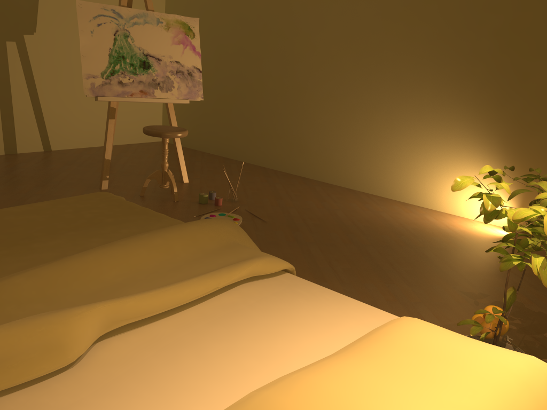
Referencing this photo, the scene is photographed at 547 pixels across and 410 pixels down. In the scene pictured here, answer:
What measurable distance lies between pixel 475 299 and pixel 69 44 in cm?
462

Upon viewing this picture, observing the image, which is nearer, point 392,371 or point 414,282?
point 392,371

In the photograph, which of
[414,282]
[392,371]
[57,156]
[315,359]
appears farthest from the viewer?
[57,156]

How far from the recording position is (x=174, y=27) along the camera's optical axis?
13.4ft

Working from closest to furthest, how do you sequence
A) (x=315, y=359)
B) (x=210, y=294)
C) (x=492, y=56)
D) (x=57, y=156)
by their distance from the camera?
(x=315, y=359)
(x=210, y=294)
(x=492, y=56)
(x=57, y=156)

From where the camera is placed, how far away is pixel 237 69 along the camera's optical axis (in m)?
5.30

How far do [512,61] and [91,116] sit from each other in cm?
429

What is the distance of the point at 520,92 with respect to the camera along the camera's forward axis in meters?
3.66

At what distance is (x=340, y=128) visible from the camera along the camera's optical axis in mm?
4657

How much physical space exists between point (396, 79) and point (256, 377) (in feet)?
12.0

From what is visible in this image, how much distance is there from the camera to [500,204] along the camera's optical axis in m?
1.23

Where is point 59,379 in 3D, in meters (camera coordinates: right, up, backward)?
(-0.48, -0.39, -1.06)

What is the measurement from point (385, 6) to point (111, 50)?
2.37 meters

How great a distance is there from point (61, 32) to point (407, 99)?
3550 millimetres

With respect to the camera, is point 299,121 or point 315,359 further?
point 299,121

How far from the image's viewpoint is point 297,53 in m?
4.80

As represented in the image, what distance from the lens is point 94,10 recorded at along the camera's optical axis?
367 centimetres

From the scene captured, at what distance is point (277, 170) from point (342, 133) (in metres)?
0.91

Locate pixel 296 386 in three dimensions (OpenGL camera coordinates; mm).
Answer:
(44, -341, -887)

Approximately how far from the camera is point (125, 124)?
19.0ft

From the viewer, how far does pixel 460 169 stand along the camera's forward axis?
159 inches

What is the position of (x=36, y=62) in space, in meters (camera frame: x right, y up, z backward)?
(-2.39, 1.43, -4.77)
